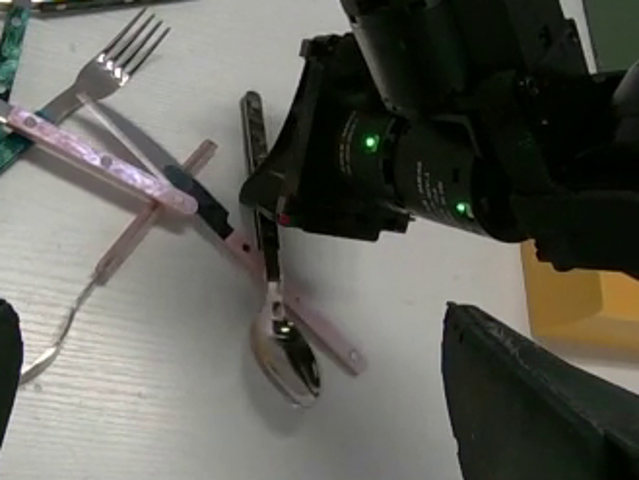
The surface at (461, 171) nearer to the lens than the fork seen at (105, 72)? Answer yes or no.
Yes.

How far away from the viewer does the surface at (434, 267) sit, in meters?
About 0.526 meters from the camera.

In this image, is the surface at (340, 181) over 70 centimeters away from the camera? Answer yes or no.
No.

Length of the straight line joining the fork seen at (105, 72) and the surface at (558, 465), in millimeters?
Roughly 422 millimeters.

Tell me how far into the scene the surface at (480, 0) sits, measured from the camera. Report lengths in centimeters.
Maybe 26.4 centimeters.

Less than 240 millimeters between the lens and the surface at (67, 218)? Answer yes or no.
No.

